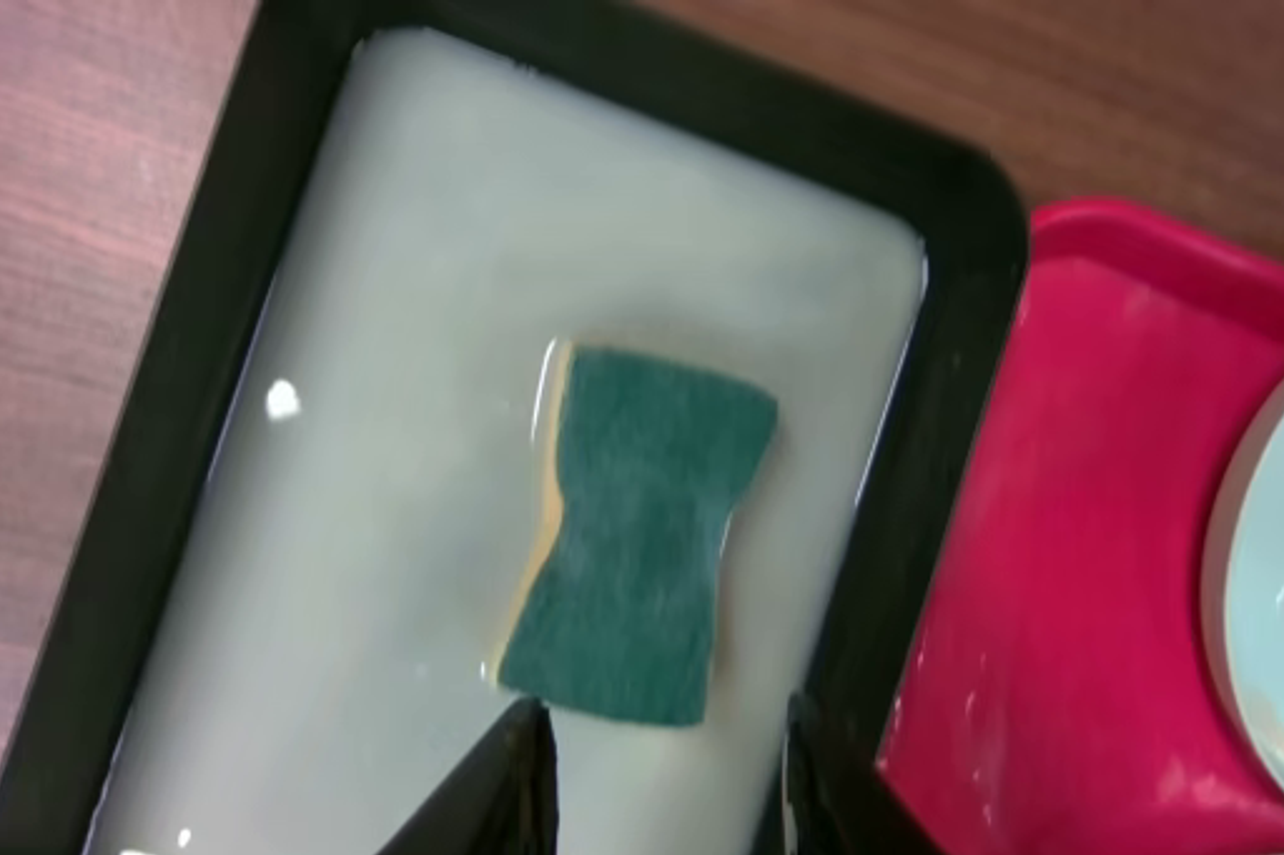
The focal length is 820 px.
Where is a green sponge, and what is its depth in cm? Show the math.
Location: (660, 437)
Edges: (586, 711), (672, 363)
Size in pixels = √((672 - 586)² + (711 - 363)²) = 358 px
Physical size ≈ 8.8 cm
Depth = focal length · physical size / size in pixels = 820 · 8.8 / 358 = 20.2 cm
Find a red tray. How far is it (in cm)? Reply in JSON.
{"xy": [1074, 773], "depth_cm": 25.1}
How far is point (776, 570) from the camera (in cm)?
23.2
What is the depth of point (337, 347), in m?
0.21
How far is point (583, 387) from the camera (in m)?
0.20
